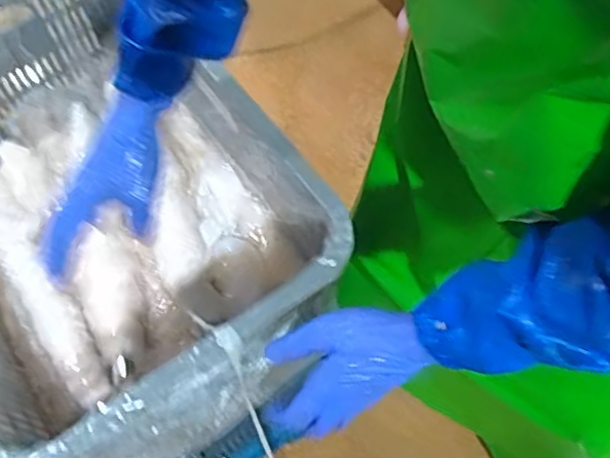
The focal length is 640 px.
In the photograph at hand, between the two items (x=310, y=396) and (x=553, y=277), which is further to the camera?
(x=310, y=396)

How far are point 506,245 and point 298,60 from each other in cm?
111.7

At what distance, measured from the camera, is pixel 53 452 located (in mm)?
489

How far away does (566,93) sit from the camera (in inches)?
12.81

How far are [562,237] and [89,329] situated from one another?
49.4cm

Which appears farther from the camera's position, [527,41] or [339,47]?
[339,47]

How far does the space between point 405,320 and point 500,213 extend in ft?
0.351

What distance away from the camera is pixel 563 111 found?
1.151 ft

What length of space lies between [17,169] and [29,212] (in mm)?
73

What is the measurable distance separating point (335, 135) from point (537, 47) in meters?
1.276

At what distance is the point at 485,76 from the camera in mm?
370

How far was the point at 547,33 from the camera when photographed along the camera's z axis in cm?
30.6

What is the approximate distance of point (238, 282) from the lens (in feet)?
2.352

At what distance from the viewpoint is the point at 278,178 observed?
64.8cm

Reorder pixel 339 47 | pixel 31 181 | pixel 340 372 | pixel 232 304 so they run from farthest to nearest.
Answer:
1. pixel 339 47
2. pixel 31 181
3. pixel 232 304
4. pixel 340 372

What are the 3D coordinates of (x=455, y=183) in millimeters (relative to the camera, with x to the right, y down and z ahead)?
(149, -46, 632)

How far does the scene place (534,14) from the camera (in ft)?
0.998

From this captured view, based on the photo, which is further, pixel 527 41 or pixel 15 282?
pixel 15 282

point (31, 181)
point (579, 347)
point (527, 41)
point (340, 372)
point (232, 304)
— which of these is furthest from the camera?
point (31, 181)

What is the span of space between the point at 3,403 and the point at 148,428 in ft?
0.456

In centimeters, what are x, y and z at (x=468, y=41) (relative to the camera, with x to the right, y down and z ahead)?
(9.4, -10.7, 36.1)

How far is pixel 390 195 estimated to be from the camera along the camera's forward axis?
0.777 metres

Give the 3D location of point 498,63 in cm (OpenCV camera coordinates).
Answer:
(10.8, -9.2, 35.2)
